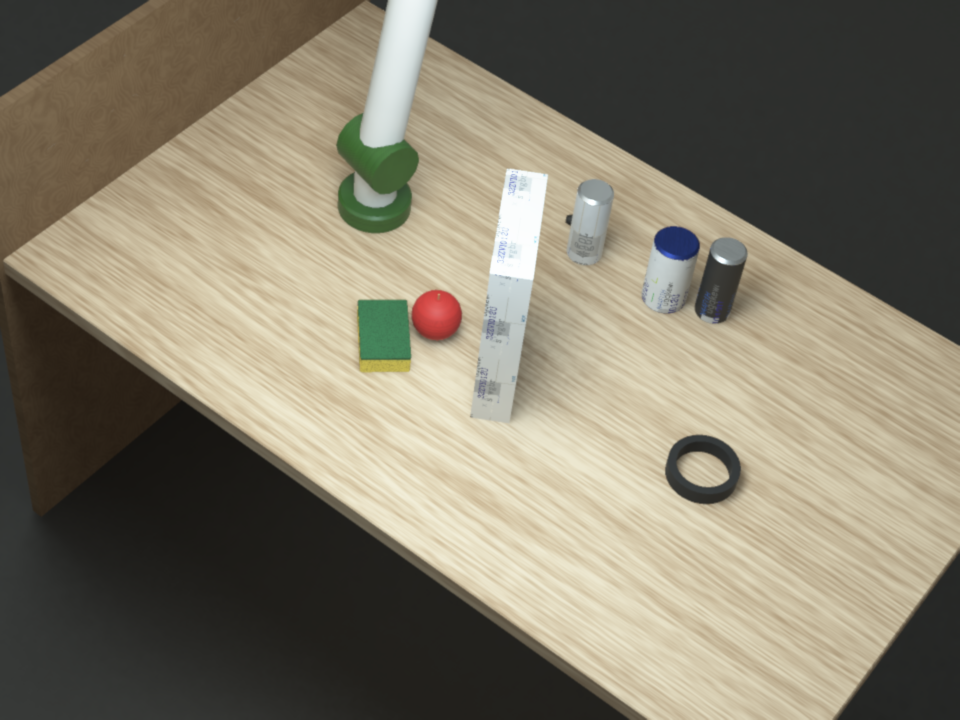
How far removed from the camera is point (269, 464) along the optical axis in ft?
10.314

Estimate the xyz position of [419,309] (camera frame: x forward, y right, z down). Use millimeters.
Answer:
(2492, -84, -70)

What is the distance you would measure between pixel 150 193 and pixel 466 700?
0.948 m

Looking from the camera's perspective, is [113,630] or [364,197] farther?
[113,630]

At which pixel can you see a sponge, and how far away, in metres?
(383, 335), 2.485 metres

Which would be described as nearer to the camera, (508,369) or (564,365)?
(508,369)

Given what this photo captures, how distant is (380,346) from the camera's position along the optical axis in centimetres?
247.2

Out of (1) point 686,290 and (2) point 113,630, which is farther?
(2) point 113,630

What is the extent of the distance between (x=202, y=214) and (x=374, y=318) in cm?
33.8

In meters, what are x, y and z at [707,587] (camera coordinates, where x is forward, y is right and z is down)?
(2.305, 0.293, 0.293)

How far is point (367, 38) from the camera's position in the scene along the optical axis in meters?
2.935

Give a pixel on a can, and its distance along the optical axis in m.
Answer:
[720, 280], 2.523 m

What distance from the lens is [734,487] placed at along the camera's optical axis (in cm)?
239.5

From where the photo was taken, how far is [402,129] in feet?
8.350

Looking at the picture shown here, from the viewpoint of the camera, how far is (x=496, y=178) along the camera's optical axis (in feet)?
9.028

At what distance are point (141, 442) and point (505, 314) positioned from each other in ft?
3.584

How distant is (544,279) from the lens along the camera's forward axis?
262.5 centimetres

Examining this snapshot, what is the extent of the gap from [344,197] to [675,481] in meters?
0.665

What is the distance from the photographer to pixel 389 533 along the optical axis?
2.315m
